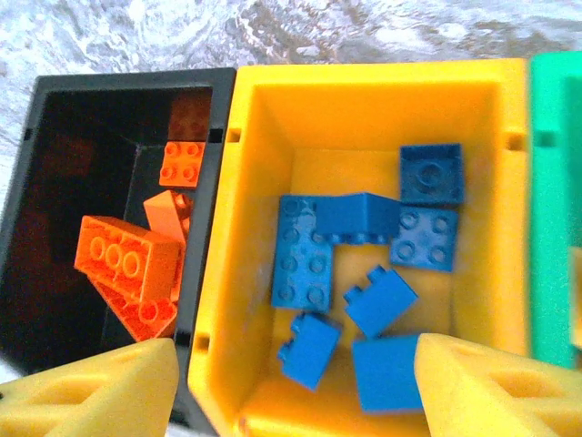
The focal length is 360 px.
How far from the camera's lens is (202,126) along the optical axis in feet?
0.70

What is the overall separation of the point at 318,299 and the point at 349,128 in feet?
0.30

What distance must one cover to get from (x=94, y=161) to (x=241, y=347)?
0.501 ft

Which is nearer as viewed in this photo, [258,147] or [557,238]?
[557,238]

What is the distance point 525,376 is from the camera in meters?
0.07

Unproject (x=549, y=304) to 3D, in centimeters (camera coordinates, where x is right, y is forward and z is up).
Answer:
(8.5, 11.6, -2.8)

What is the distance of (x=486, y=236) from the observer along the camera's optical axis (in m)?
0.14

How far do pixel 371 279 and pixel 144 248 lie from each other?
4.67 inches

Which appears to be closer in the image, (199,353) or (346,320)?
(199,353)

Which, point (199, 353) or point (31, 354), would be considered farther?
point (31, 354)

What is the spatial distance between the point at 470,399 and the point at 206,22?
0.968 feet

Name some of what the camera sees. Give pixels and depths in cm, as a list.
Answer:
- black bin (27,182): 18.6 cm
- green bin (550,209): 12.1 cm
- yellow bin (364,100): 16.0 cm

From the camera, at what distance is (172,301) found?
0.679 ft

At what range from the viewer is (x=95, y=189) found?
22.8 centimetres

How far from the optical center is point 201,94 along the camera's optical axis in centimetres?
17.5

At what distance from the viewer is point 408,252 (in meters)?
0.18

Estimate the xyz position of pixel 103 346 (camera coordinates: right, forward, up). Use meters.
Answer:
(-0.128, 0.239, -0.087)

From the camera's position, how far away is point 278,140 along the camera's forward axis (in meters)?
0.20
